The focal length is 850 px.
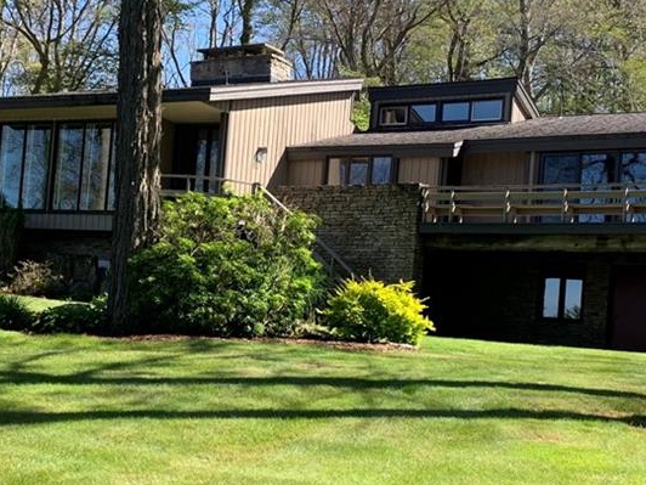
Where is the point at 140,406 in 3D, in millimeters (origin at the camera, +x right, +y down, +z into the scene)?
(-1488, 1341, 6984)

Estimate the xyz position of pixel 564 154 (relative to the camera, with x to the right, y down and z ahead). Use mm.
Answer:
(5865, -2126, 20325)

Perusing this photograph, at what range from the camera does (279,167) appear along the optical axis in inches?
933

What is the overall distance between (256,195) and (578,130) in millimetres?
9649

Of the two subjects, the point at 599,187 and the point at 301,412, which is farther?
the point at 599,187

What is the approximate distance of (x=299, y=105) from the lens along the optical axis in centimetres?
2386

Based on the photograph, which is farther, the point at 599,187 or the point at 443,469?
the point at 599,187

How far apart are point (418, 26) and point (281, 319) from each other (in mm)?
23872

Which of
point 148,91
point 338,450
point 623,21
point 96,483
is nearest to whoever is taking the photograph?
point 96,483

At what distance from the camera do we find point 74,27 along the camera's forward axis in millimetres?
37157

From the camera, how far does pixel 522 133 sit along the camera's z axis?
2074 cm

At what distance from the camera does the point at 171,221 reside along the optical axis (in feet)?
40.5

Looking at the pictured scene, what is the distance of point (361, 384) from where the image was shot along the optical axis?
329 inches

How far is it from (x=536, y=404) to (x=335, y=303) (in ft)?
16.8

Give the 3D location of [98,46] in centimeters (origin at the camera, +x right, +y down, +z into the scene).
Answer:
(-961, -841, 3706)

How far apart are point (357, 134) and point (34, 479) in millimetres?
21056

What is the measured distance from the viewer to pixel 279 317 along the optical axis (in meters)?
12.2

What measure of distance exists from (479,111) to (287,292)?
13597mm

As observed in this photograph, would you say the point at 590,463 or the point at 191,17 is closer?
the point at 590,463

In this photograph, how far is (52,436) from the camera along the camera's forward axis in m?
5.88

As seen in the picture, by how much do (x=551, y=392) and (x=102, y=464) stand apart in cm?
483

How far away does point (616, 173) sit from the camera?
64.0 ft

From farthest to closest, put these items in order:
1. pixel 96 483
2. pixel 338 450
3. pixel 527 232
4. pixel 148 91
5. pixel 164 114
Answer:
pixel 164 114 → pixel 527 232 → pixel 148 91 → pixel 338 450 → pixel 96 483
